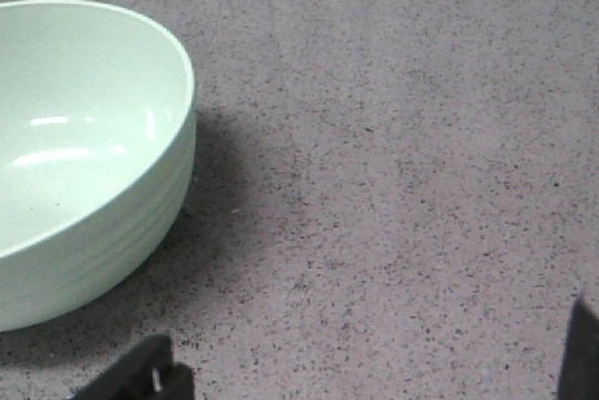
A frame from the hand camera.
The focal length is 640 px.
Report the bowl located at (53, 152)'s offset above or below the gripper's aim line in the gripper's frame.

down: 3.8 centimetres

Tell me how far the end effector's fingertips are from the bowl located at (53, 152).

around 34.0 centimetres

